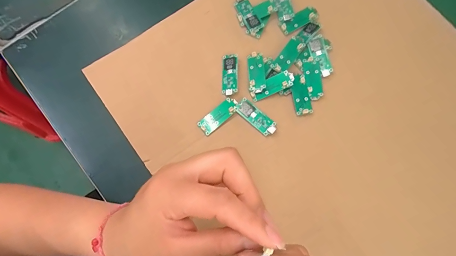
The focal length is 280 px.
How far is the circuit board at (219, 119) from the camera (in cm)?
32.5
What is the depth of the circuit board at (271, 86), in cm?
32.6
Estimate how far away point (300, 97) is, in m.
0.325
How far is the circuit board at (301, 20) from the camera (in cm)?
35.0
